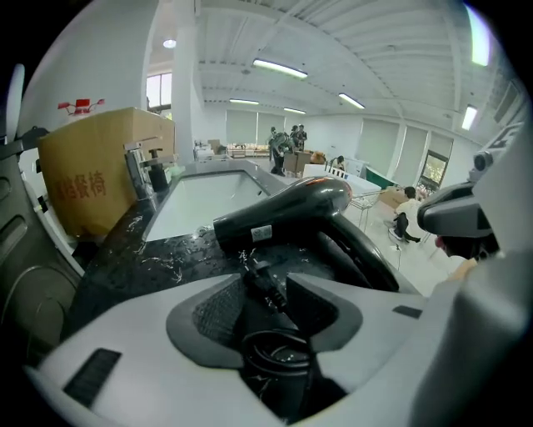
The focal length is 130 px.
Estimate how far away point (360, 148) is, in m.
3.488
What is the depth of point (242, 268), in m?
0.149
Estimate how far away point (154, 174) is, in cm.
33.6
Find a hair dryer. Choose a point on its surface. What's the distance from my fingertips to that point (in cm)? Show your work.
Where the fingertips would meet: at (274, 269), depth ≈ 11.0 cm
Hair dryer: at (311, 199), depth ≈ 16.4 cm
Ahead = object depth - fingertip depth = 16.4 - 11.0 = 5.4 cm
Right of the fingertips ≈ 5.5 cm
Down from the fingertips ≈ -7.0 cm
Total distance = √(ahead² + right² + down²) = √(5.4² + 5.5² + (-7.0)²) = 10.4 cm
